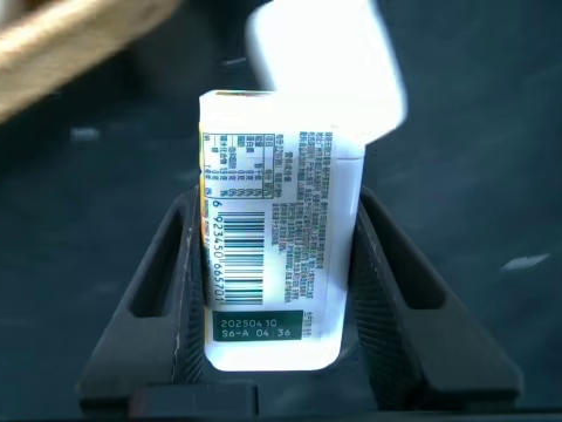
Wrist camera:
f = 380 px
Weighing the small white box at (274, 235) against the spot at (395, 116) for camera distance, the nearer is the small white box at (274, 235).
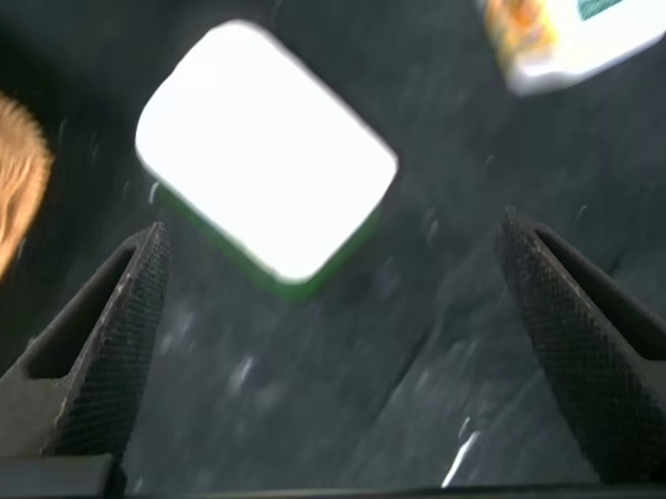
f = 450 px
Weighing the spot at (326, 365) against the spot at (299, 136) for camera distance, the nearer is the spot at (299, 136).
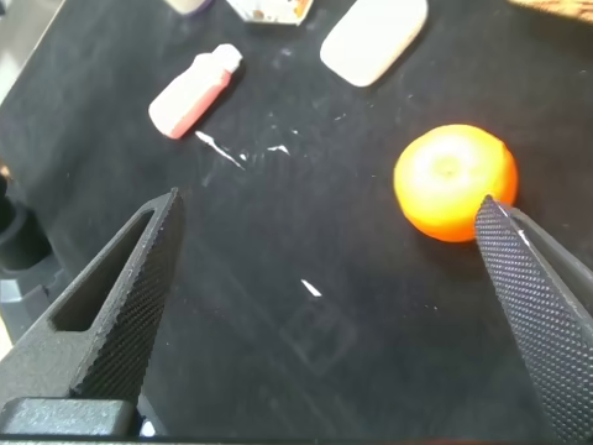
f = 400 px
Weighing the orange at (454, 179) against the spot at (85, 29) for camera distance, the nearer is the orange at (454, 179).
